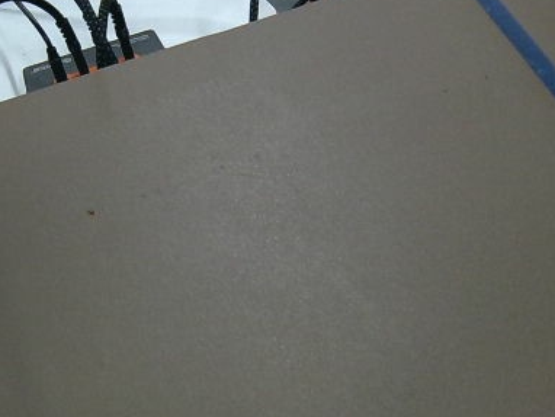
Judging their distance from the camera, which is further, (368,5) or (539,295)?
(368,5)

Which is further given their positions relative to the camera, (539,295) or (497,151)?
(497,151)

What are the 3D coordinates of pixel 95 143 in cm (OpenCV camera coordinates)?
(-8.3, -3.0, 30.2)

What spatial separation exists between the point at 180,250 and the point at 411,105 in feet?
0.417

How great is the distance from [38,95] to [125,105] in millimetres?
44

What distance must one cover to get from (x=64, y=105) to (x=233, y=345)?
0.477 feet

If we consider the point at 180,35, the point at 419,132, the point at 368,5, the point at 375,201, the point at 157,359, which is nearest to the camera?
the point at 157,359

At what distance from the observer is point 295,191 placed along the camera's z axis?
290mm

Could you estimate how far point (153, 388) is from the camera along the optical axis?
0.240 meters

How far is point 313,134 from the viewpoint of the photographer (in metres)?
0.307

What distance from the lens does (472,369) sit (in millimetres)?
249

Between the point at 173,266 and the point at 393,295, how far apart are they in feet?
0.285

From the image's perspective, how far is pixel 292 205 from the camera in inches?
11.25

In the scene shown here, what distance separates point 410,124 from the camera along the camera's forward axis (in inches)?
12.25

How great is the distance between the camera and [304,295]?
0.263 m

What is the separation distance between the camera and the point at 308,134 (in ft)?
1.007

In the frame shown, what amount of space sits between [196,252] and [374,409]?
0.092 m

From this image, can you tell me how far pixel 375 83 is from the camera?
0.324 meters

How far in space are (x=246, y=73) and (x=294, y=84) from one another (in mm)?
24

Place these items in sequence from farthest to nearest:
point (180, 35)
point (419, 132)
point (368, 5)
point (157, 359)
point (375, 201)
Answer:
point (180, 35) > point (368, 5) > point (419, 132) > point (375, 201) > point (157, 359)

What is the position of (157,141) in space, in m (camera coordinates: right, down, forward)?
(-0.054, -0.030, 0.303)

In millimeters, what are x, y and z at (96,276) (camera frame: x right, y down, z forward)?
(-73, 27, 265)

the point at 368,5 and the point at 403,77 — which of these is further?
the point at 368,5
